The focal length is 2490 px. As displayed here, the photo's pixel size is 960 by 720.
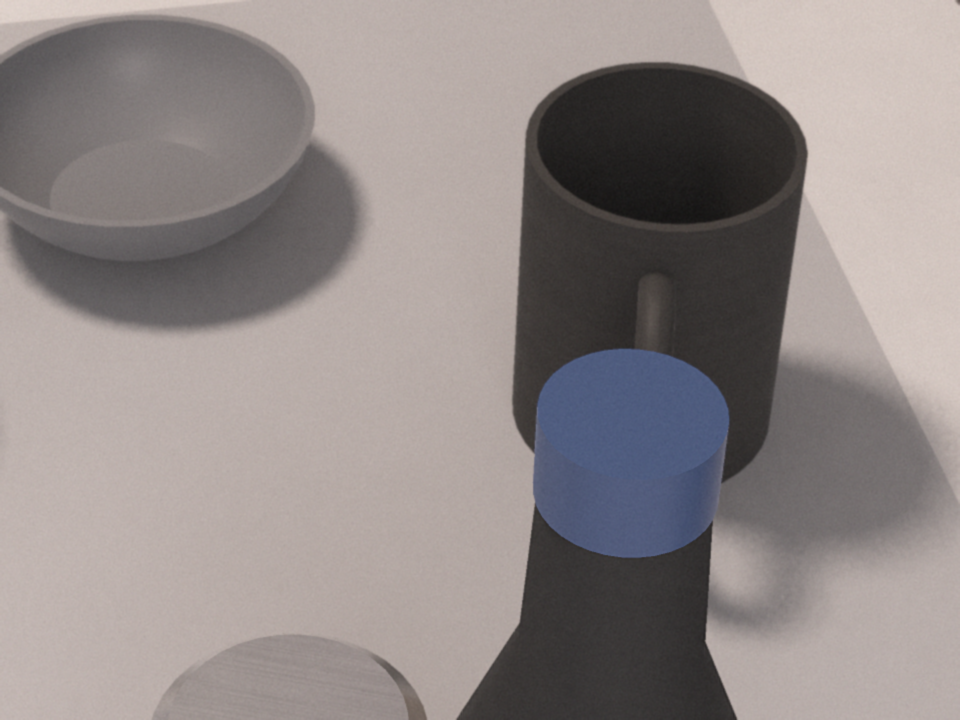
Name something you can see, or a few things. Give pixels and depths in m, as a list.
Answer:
- bowl (147, 134): 0.815 m

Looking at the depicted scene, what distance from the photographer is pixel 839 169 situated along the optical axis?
32.35 inches

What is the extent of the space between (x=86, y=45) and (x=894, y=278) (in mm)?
270

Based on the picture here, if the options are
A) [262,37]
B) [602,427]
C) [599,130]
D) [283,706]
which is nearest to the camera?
[602,427]

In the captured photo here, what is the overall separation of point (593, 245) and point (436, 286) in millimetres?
128

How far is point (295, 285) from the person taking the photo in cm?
76.8

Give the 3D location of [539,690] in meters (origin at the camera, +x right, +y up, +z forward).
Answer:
(0.010, -0.055, 0.418)

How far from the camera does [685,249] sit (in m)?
0.643

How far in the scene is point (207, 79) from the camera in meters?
0.815

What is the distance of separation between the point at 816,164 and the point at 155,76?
219 mm

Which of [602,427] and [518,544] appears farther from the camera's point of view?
[518,544]

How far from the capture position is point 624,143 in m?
0.709

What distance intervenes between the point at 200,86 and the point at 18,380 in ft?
0.439

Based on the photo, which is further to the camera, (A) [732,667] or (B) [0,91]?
(B) [0,91]

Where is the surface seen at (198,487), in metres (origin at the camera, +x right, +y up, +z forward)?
(-0.079, -0.036, 0.701)

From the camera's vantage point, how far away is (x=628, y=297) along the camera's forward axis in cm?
65.6

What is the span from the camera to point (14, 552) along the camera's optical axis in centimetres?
68.1

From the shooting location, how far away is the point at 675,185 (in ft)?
2.361
